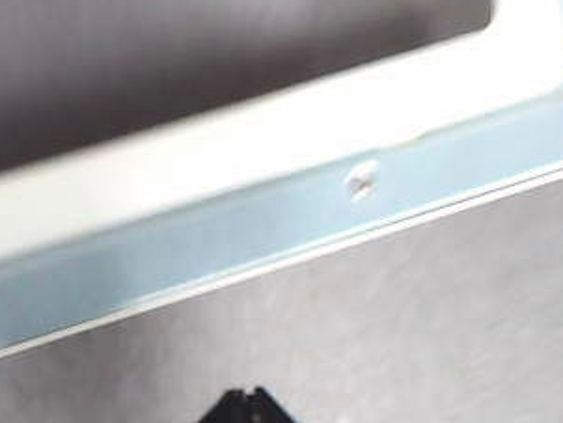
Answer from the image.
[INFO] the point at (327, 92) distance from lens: 0.227 m
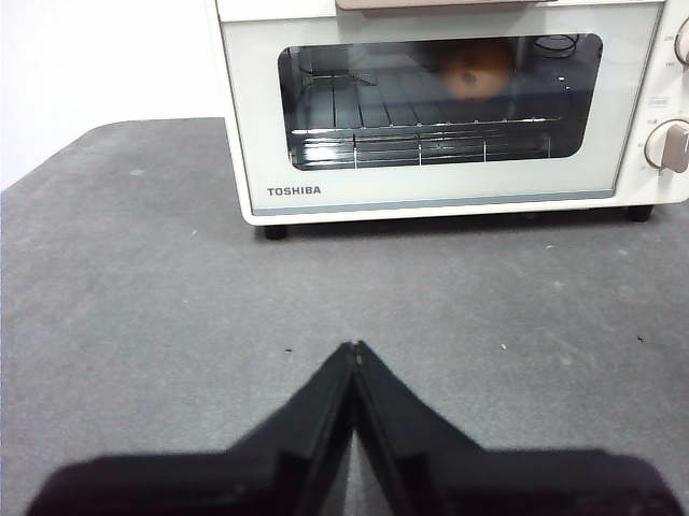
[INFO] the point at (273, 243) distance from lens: 0.418 m
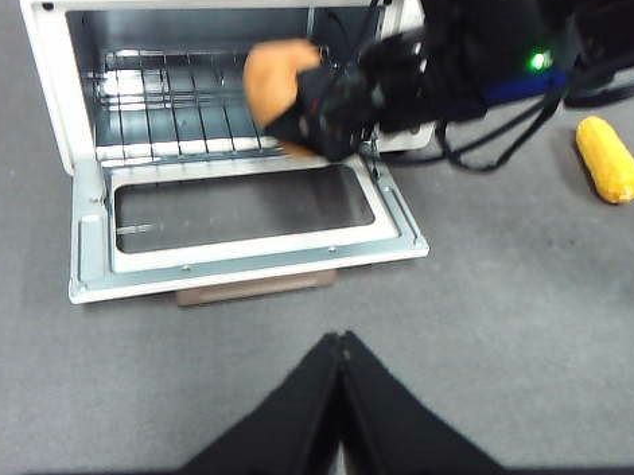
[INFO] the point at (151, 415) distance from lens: 0.453 m
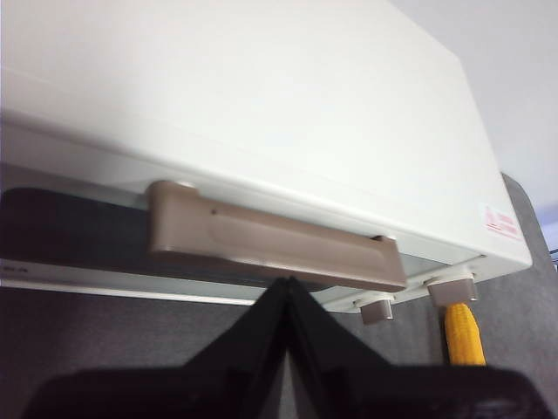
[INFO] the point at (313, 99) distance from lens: 0.196 m
